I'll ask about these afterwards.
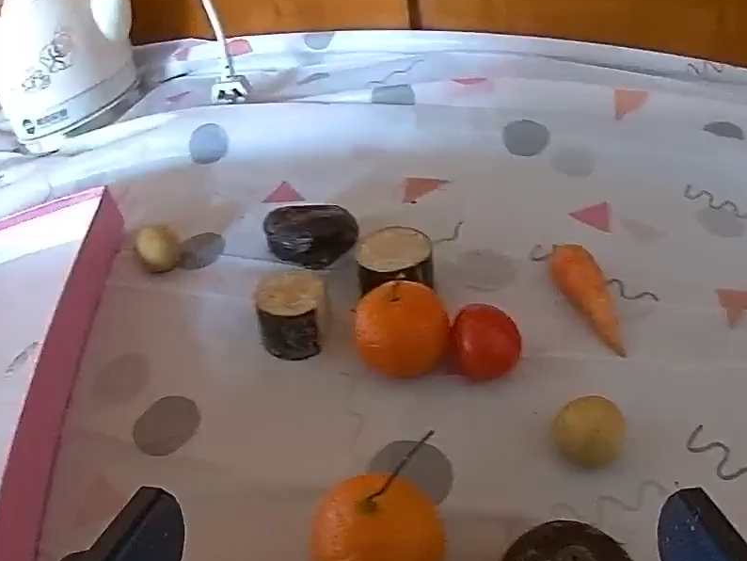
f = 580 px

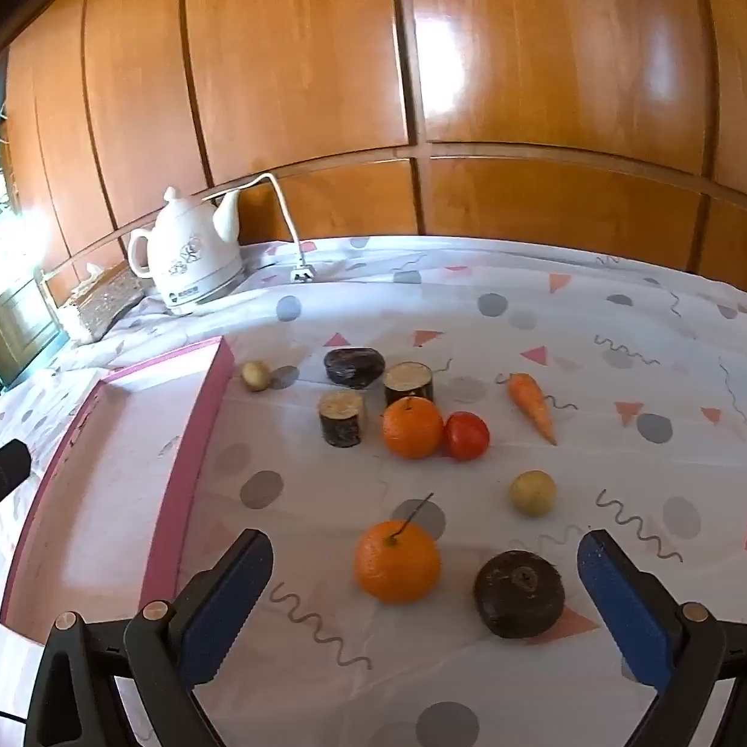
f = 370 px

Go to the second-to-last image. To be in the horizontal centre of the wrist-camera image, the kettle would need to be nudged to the right.
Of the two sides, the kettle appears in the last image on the left.
